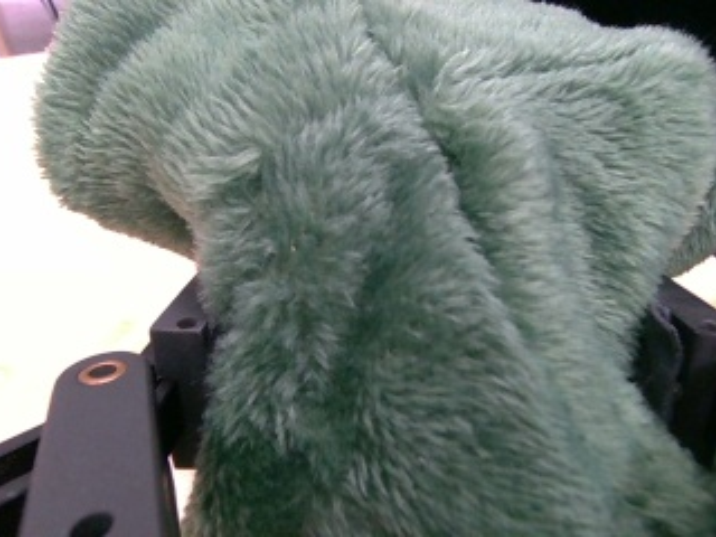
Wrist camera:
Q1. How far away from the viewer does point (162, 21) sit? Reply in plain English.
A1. Looking through the camera, point (162, 21) is about 75mm away.

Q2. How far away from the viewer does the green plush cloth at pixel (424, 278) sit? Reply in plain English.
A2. Looking through the camera, the green plush cloth at pixel (424, 278) is about 61mm away.

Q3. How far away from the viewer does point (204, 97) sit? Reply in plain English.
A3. Looking through the camera, point (204, 97) is about 69mm away.

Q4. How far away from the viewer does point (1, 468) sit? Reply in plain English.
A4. Looking through the camera, point (1, 468) is about 64mm away.

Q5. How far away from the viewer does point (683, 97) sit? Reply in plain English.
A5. Looking through the camera, point (683, 97) is about 66mm away.

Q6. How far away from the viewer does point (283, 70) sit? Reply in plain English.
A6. Looking through the camera, point (283, 70) is about 67mm away.

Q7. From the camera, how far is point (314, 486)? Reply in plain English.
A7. In this image, the depth of point (314, 486) is roughly 61mm.

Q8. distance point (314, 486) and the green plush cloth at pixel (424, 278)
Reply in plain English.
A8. The direct distance between point (314, 486) and the green plush cloth at pixel (424, 278) works out to 30mm.

